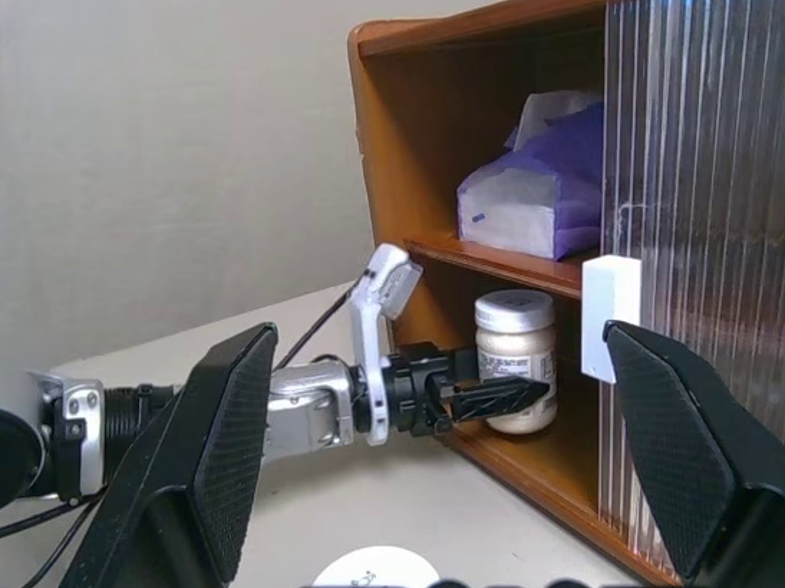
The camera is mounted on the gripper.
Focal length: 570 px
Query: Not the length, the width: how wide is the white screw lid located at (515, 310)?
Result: 4.9 centimeters
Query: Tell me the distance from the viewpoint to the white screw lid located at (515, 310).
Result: 35.7 centimeters
